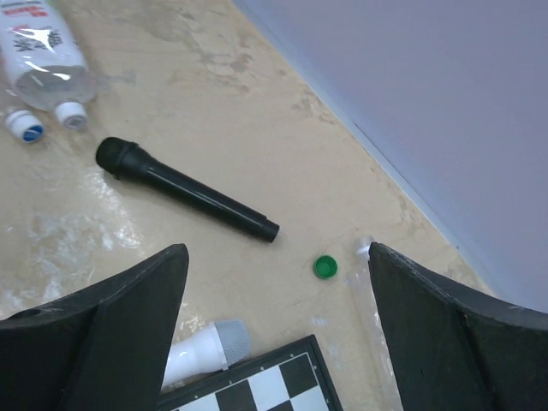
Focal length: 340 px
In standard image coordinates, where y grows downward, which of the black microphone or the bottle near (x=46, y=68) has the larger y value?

the black microphone

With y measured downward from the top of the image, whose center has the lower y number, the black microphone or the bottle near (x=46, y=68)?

the bottle

